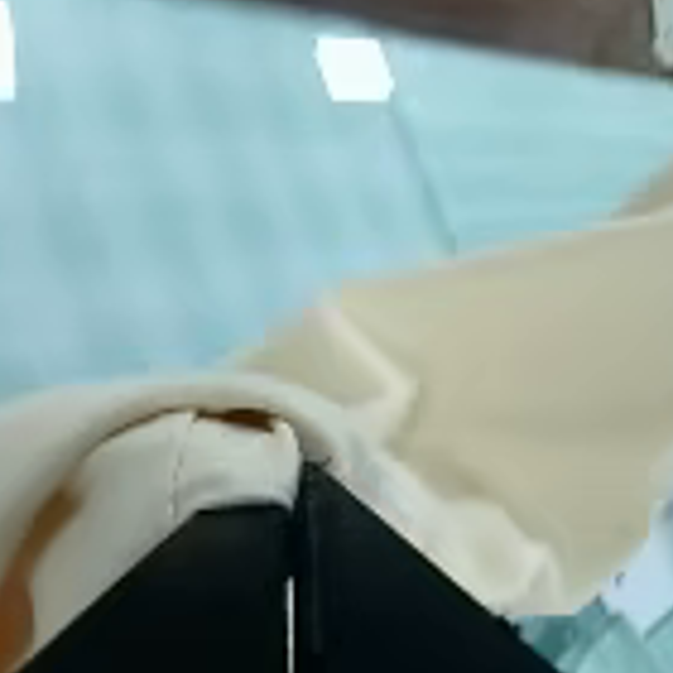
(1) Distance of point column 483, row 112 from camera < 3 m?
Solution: yes
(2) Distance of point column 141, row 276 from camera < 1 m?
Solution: yes
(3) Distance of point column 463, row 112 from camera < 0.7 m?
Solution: no
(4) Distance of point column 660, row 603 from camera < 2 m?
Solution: yes
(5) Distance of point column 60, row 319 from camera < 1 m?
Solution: yes
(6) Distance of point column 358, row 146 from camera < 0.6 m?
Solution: no
